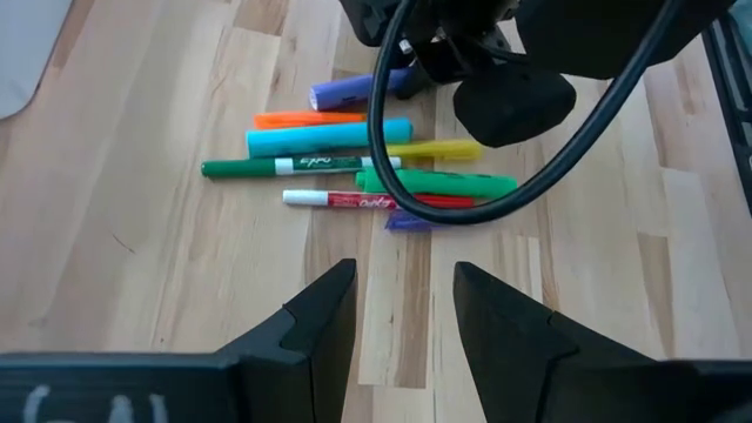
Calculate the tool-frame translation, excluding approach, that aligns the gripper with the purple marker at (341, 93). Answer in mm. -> Go 38 mm left and 44 mm up.
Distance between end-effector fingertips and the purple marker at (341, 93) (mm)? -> About 208 mm from the purple marker at (341, 93).
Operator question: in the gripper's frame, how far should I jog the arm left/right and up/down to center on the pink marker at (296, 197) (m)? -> It's 0.066 m left and 0.022 m down.
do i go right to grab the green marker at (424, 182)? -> yes
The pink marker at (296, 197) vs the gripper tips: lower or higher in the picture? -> The pink marker at (296, 197) is higher in the picture.
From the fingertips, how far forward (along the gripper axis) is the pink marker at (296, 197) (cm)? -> About 14.9 cm along the axis.
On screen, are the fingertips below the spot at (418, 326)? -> No.
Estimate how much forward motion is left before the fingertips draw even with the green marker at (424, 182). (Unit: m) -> 0.171 m in the pointing direction.
